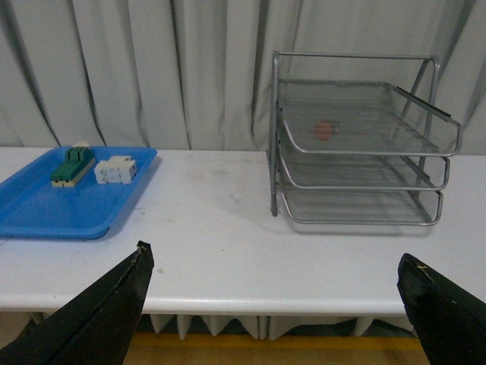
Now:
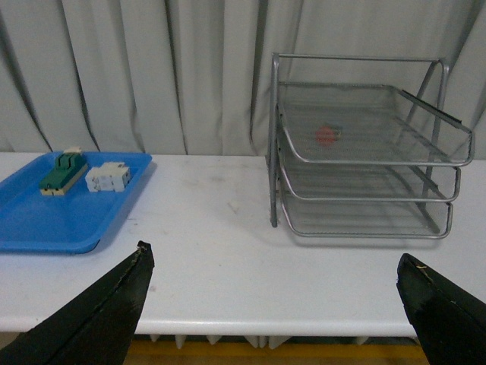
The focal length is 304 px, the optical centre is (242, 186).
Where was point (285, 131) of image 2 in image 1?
[284, 124]
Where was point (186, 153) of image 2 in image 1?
[190, 148]
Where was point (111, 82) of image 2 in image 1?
[118, 79]
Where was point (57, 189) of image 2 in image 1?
[67, 181]
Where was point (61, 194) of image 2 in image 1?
[71, 185]
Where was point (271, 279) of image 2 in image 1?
[271, 262]
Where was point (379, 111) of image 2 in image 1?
[375, 107]
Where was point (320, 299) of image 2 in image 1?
[317, 281]
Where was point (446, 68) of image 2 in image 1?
[438, 65]
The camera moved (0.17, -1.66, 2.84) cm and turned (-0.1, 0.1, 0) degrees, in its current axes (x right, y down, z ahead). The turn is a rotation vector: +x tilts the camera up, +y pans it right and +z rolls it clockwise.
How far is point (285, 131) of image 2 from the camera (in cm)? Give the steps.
Match in image 1: (284, 124)
Lens distortion: small
With the camera's turn undone = (284, 124) rotated by (0.1, -0.1, 0) degrees = (283, 123)
Parallax in y = 123 - 131 = -8 px, too small to triangulate
Estimated depth ≈ 40.4 cm
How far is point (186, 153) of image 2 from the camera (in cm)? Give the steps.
Match in image 1: (190, 148)
Lens distortion: small
With the camera's turn undone = (190, 148) rotated by (0.1, -0.1, 0) degrees = (189, 147)
Parallax in y = 147 - 153 = -6 px, too small to triangulate
Estimated depth ≈ 76.0 cm
